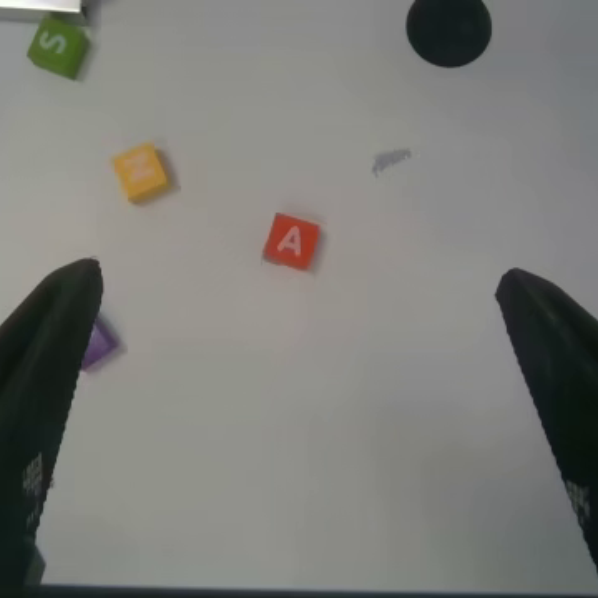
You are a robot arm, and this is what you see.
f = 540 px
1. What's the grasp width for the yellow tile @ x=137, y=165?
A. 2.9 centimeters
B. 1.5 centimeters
A
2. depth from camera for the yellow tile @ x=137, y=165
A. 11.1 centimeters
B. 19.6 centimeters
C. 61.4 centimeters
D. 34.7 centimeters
D
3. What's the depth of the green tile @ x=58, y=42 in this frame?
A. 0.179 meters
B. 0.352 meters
B
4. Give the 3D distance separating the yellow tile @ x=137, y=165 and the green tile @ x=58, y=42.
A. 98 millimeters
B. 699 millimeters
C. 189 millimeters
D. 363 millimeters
A
